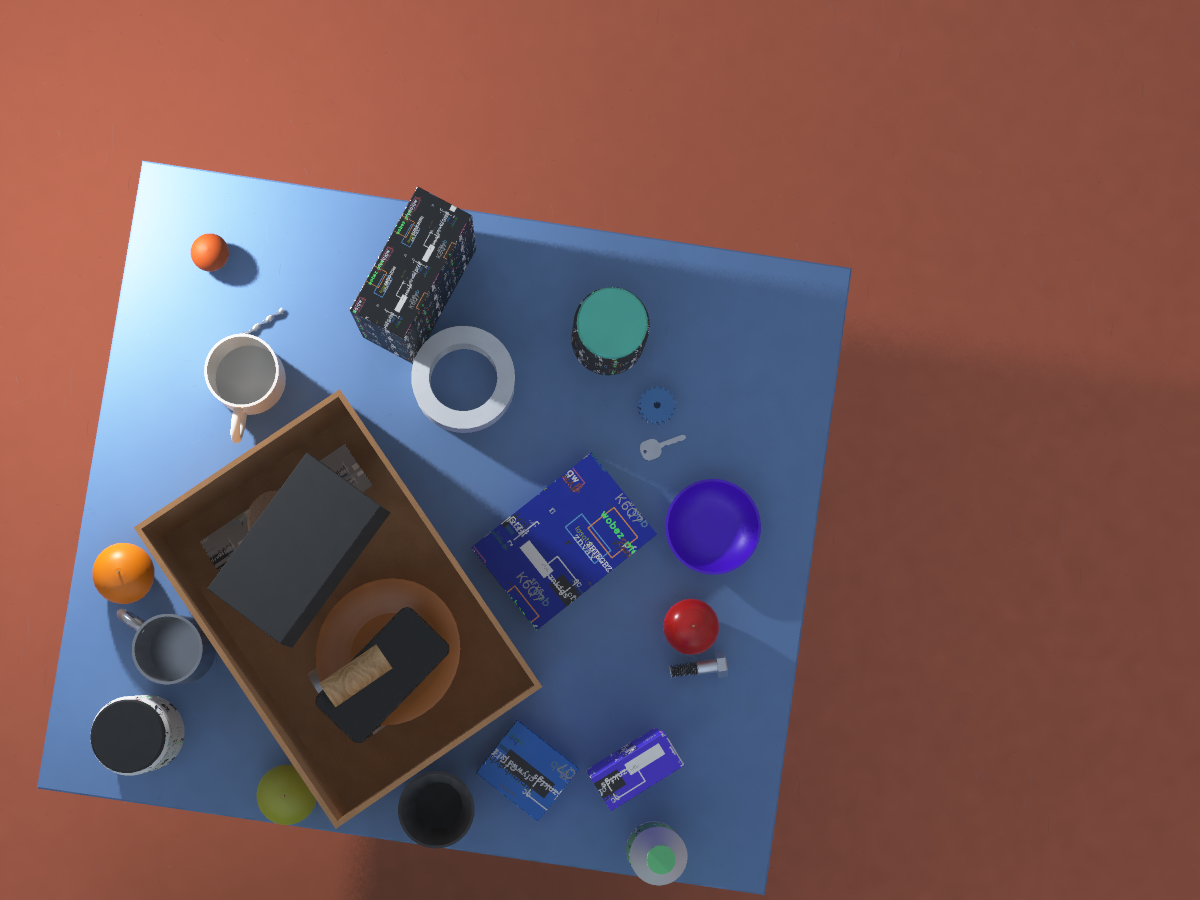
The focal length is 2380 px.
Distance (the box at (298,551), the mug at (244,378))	0.3m
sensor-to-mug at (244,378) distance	2.7m
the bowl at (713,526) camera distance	2.7m
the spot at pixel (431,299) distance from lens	2.5m
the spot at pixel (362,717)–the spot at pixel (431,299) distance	0.5m
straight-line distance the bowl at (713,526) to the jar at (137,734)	0.7m
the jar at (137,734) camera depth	2.5m
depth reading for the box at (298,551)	2.5m
